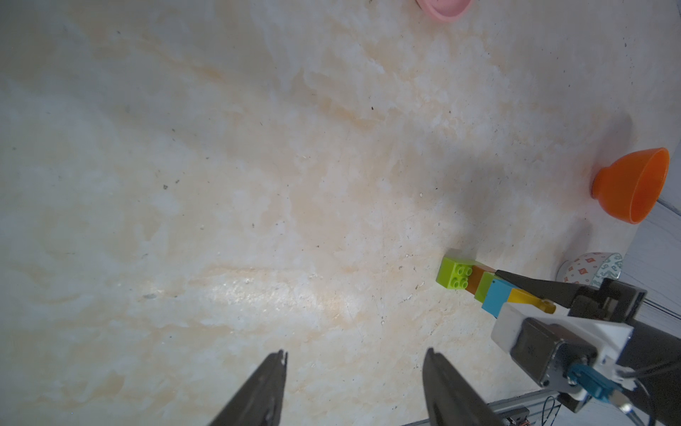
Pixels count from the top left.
Compared with the fingertips, the green square brick seen at column 482, row 287 sits off to the side by fifteen centimetres right.
To be level with the green square brick seen at column 482, row 287, the gripper must still advance fourteen centimetres.
In the gripper's forward direction, the gap from the tips to the long lime-green brick seen at column 454, row 275 measures sixteen centimetres.
Relative to the camera, the yellow brick seen at column 525, row 296 sits at a depth of twenty-two centimetres.
